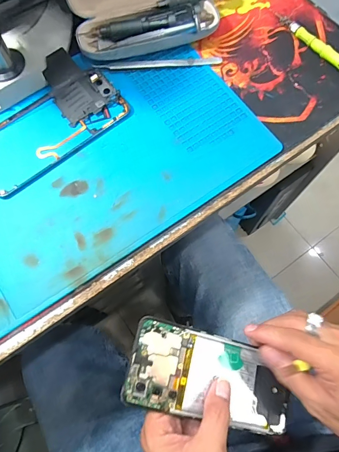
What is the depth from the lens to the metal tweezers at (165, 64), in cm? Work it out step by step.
Edge pixels: (95, 68), (222, 60)
Physical span across the line of sight: about 14.5 cm
Span in pixels = sqrt((222 - 95)^2 + (68 - 60)^2) = 127 px
Focal length: about 330 px
Distance = focal length * physical span / span in pixels = 330 * 14.5 / 127 = 37.7 cm
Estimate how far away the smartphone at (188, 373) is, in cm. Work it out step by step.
Edge pixels: (130, 358), (289, 398)
Physical span across the line of sight: about 14.8 cm
Span in pixels = sqrt((289 - 130)^2 + (398 - 358)^2) = 164 px
Distance = focal length * physical span / span in pixels = 330 * 14.8 / 164 = 29.8 cm
